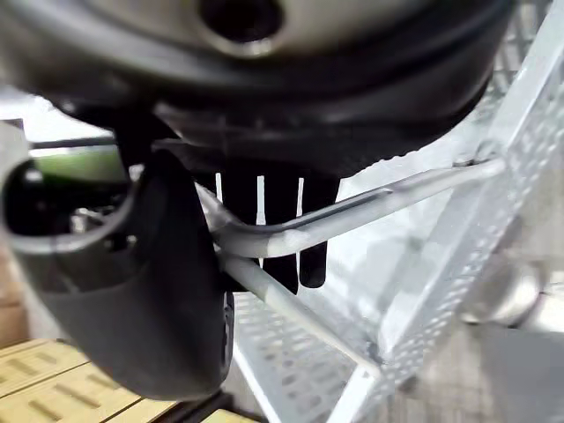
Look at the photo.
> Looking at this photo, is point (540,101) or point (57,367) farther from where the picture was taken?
point (57,367)
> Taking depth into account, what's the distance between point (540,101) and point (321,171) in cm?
approximately 14.7 centimeters
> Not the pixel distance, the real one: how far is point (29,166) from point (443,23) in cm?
approximately 7.5 centimeters
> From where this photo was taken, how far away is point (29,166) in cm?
approximately 4.6 centimeters
